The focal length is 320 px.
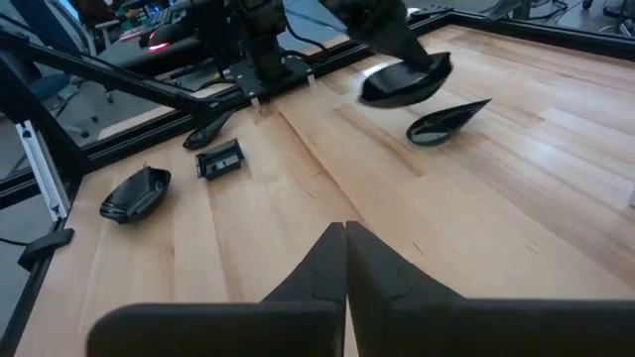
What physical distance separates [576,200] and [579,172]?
0.123ft

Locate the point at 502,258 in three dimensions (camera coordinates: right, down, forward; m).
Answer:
(0.141, 0.058, 0.240)

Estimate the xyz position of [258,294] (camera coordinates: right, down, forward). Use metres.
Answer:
(-0.047, 0.095, 0.269)

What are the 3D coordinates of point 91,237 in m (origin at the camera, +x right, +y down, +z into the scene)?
(-0.272, 0.069, 0.389)

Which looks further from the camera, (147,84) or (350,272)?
(147,84)

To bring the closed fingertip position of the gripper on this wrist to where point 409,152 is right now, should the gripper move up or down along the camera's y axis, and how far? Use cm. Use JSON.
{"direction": "up", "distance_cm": 5.1}

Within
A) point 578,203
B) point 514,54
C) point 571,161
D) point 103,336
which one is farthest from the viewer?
point 514,54

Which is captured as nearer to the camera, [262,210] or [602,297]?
[602,297]

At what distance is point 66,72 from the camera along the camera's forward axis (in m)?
0.45

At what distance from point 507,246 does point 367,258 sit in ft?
0.72

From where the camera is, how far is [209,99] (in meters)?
0.57

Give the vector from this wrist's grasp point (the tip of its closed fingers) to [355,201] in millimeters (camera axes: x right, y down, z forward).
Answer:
(31, 2, 214)

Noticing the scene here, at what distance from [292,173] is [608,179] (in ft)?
0.98

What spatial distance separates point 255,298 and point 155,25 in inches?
36.68

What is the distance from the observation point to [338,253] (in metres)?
0.08

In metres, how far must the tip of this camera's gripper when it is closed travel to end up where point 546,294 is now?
0.19

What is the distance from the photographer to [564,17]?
2546mm

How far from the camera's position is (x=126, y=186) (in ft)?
1.35

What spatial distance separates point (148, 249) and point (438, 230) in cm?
29.5

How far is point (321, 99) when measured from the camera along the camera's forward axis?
1.688 feet

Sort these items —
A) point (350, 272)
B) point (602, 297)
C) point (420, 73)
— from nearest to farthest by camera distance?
point (350, 272)
point (602, 297)
point (420, 73)

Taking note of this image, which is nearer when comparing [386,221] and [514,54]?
[386,221]

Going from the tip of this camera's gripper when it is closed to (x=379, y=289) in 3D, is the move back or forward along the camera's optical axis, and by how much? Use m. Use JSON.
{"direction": "back", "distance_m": 0.043}

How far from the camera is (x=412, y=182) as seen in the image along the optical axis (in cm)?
32.4

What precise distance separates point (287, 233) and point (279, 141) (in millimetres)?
174

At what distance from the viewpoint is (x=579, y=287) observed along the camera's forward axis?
21.1 cm

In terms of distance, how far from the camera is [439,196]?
302 millimetres
